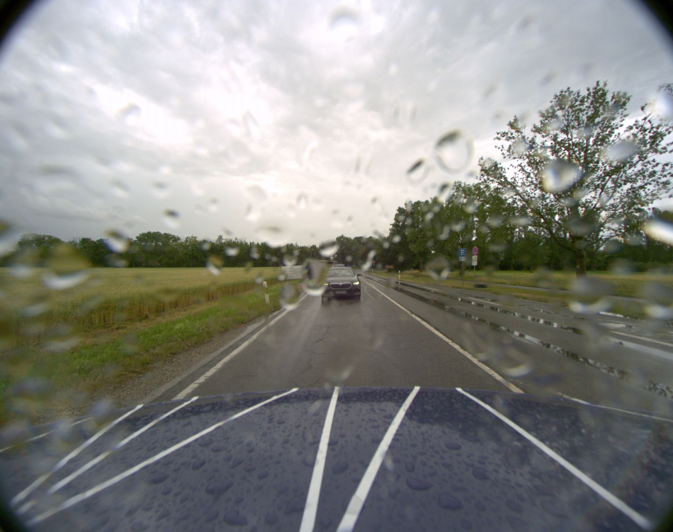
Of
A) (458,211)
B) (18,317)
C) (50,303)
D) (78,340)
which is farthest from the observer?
(458,211)

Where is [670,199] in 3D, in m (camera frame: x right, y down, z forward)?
(20.03, -4.16, 14.23)

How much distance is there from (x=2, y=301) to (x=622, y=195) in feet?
101

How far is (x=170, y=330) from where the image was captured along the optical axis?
6233 mm

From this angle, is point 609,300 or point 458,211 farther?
point 458,211

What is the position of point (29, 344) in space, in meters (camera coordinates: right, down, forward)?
(-7.07, 1.73, 5.42)

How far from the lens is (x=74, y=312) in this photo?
653 cm

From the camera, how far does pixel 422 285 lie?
64.8 ft

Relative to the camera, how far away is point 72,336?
617cm

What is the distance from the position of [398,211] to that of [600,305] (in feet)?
121

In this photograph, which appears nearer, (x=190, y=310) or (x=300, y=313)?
(x=300, y=313)

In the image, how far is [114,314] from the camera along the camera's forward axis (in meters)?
7.67

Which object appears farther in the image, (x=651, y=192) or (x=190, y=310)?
(x=651, y=192)

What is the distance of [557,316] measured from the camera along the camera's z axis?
8031 mm

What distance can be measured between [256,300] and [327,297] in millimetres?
3315

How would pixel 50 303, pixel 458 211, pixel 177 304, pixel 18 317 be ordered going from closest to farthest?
pixel 18 317 → pixel 50 303 → pixel 177 304 → pixel 458 211

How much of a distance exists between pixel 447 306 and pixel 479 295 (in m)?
5.36

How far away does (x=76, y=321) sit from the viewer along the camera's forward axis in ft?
20.8

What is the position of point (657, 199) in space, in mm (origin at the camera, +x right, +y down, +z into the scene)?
(19792, -4248, 14645)

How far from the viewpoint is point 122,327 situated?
7578mm

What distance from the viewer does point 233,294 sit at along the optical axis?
50.7 ft

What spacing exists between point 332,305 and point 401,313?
10.3 feet

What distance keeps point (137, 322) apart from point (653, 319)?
17.6 meters
